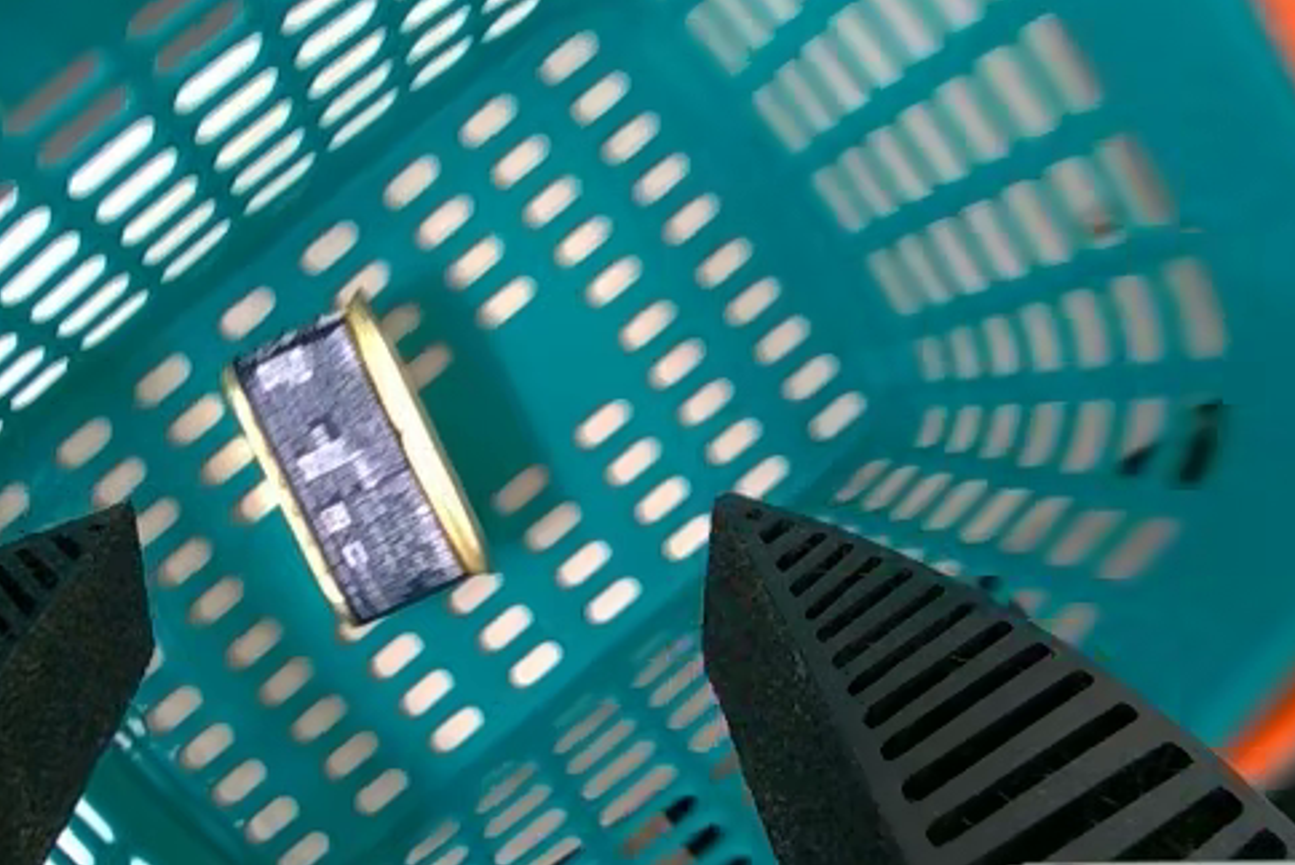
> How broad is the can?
The span of the can from edge to edge is 5.1 centimetres.
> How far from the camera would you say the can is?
The camera is separated from the can by 32.1 centimetres.
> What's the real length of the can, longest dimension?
The actual length of the can is close to 9.2 centimetres.
